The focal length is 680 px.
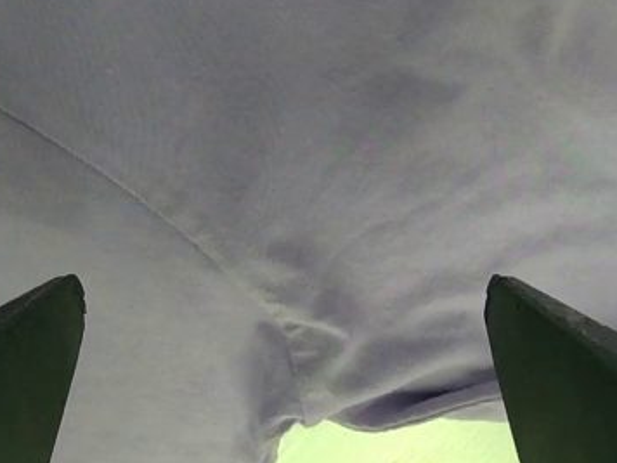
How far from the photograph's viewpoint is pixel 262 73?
0.504 feet

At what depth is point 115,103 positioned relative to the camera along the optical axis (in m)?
0.153

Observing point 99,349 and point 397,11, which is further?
point 99,349

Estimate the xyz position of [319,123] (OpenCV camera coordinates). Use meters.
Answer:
(0.002, -0.026, 0.162)

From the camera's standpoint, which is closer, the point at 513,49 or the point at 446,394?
the point at 513,49

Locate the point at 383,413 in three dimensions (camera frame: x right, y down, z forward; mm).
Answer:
(24, 58, 219)

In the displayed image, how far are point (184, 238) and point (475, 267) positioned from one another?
0.080 m

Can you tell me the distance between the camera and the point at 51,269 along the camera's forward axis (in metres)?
0.176

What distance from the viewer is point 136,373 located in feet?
0.655

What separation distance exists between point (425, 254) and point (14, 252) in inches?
4.25

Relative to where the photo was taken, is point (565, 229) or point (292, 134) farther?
point (565, 229)

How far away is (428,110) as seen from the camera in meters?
0.162

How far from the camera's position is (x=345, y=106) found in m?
0.160

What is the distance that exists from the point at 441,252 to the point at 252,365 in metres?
0.065

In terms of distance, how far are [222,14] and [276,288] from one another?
0.076 meters

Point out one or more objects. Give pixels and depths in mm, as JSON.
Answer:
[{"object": "shirt", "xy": [286, 47], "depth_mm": 151}]

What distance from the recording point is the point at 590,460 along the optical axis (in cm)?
10.1

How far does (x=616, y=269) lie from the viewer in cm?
19.8
